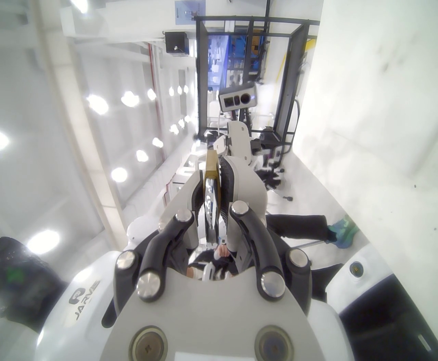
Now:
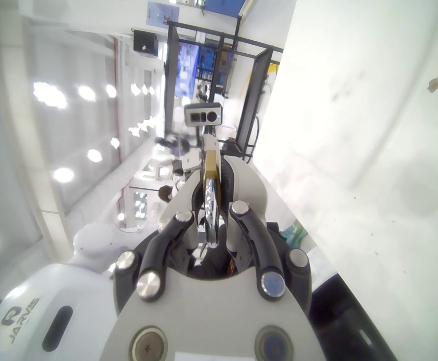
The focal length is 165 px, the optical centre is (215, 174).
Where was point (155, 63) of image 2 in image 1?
[188, 61]
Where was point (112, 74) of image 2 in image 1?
[150, 78]
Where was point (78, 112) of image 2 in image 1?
[125, 118]
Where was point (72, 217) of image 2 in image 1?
[127, 211]
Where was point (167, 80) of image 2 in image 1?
[199, 76]
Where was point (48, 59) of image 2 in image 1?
[95, 73]
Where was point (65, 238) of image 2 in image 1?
[123, 229]
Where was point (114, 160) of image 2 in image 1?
[158, 158]
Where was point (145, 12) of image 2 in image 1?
[173, 12]
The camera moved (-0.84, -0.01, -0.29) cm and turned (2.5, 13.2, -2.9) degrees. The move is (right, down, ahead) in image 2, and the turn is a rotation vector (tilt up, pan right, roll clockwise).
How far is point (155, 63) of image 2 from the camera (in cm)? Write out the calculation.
Same point in image 1: (188, 61)
Lens distortion: too large to triangulate
Depth ≈ 442.3 cm
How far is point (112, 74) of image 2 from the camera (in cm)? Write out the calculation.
Same point in image 1: (150, 78)
Lens distortion: too large to triangulate
Depth ≈ 427.2 cm
